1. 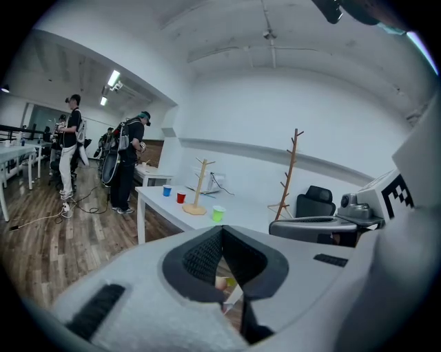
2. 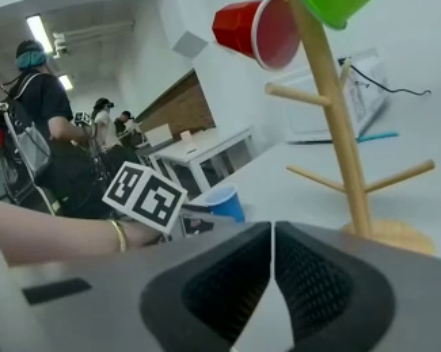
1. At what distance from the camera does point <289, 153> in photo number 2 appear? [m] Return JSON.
{"answer_m": 0.66}
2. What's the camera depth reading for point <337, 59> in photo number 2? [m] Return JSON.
{"answer_m": 0.41}
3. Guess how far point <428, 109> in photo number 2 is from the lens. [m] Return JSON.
{"answer_m": 0.43}
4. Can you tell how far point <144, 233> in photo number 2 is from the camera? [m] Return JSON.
{"answer_m": 0.30}
